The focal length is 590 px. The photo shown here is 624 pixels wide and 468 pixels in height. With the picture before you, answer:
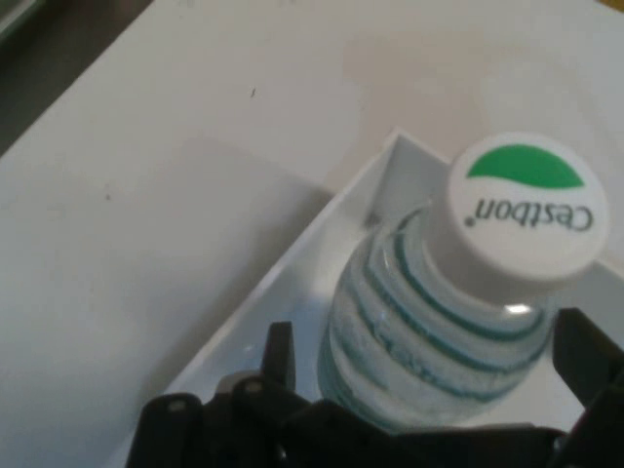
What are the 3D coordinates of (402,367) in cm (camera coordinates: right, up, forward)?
(2.4, -3.6, 15.8)

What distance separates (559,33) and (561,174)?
327mm

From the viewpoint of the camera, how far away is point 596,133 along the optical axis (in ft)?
1.185

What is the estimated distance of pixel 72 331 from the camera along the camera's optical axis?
28.8 cm

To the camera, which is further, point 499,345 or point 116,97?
point 116,97

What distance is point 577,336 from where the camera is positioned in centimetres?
15.7

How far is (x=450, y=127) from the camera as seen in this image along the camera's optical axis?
0.356m

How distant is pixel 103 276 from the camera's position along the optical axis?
301 millimetres

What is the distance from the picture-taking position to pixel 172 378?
0.282 meters

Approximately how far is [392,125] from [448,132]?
34 millimetres

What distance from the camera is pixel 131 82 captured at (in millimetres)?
353

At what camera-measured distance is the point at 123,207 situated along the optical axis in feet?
1.043

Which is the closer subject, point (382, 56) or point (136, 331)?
point (136, 331)

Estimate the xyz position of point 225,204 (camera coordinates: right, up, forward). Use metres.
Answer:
(-0.048, 0.016, 0.323)

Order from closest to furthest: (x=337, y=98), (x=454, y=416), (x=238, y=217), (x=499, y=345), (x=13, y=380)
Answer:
(x=499, y=345)
(x=454, y=416)
(x=13, y=380)
(x=238, y=217)
(x=337, y=98)

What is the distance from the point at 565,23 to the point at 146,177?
292 mm

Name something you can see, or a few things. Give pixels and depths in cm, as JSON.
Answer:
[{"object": "bottle", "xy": [429, 331], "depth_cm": 14.4}, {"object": "box wall", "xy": [292, 292], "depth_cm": 27.1}, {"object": "white Cestbon cap", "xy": [523, 219], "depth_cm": 11.0}]

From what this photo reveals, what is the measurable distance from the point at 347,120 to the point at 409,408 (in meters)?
0.218
